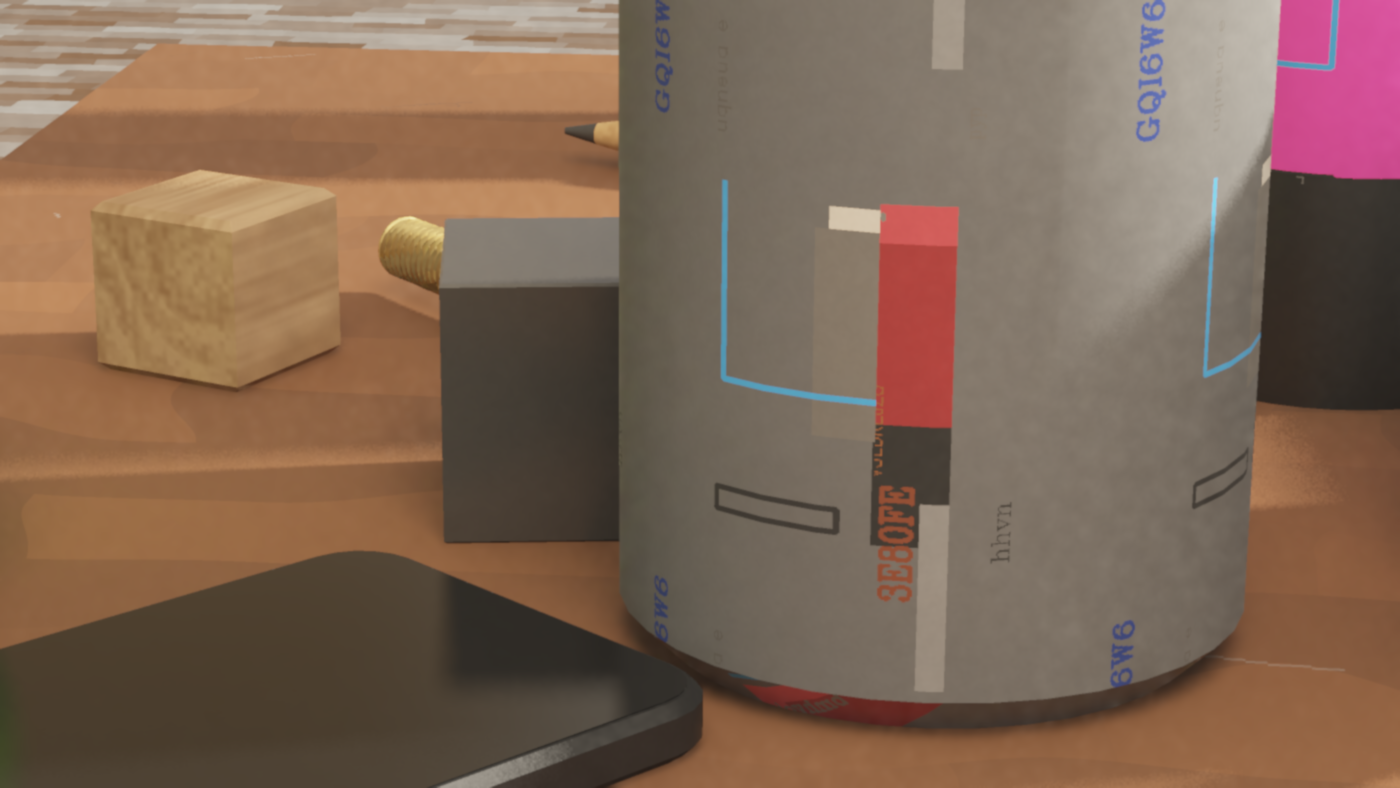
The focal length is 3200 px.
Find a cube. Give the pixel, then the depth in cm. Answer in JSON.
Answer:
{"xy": [216, 279], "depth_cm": 53.7}

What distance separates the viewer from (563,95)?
777 mm

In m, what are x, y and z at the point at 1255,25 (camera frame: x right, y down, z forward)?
(0.069, -0.046, 0.395)

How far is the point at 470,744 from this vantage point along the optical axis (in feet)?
1.251

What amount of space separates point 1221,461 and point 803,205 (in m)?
0.067

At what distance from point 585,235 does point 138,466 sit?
3.22 inches

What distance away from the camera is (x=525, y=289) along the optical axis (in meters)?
0.461

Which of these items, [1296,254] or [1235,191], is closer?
[1235,191]

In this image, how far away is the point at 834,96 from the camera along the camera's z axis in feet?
1.247

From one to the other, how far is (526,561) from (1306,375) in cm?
14.8

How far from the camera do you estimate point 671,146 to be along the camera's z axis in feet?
1.307

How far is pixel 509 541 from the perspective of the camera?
472 millimetres

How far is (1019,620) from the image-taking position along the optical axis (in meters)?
0.397

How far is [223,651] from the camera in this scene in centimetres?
40.9

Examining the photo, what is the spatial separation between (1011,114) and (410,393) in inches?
7.47

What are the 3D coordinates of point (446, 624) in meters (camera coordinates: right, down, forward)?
(-0.033, 0.030, 0.419)

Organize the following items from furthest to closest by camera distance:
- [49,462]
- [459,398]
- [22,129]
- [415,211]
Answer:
[22,129] > [415,211] > [49,462] > [459,398]

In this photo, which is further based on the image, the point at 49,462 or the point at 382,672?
the point at 49,462
